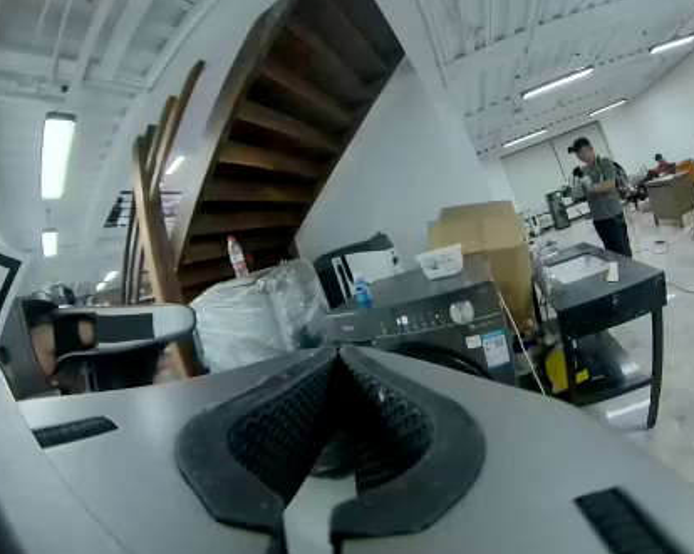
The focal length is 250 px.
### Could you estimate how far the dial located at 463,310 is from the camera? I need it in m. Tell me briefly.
About 0.68 m from the camera.

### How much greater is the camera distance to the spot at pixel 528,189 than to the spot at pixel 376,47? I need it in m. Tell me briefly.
Depth difference is 3.57 m.

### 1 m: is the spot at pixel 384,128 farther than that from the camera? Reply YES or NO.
YES

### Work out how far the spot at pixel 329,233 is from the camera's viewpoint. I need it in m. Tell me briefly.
It's 2.40 m away.

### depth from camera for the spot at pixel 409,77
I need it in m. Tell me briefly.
Maybe 1.74 m.

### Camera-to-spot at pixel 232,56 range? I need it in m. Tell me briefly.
I'd estimate 1.00 m.

